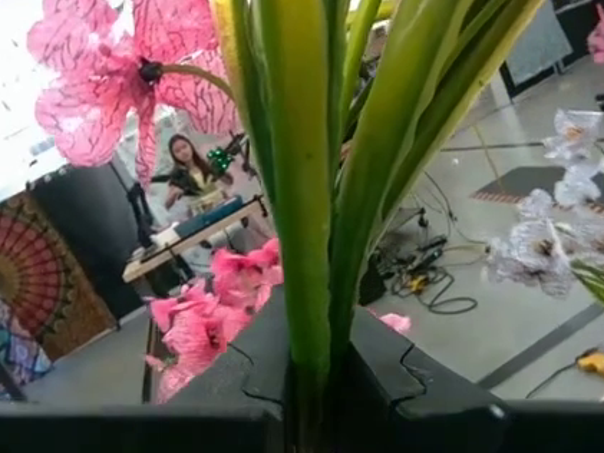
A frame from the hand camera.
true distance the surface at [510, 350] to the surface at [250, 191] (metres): 1.74
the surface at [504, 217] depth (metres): 3.10
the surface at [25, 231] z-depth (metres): 4.62
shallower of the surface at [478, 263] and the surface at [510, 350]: surface at [510, 350]
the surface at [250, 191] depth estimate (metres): 3.00
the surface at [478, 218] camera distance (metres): 3.27
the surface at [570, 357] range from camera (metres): 1.79
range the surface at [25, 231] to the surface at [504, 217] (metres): 4.47
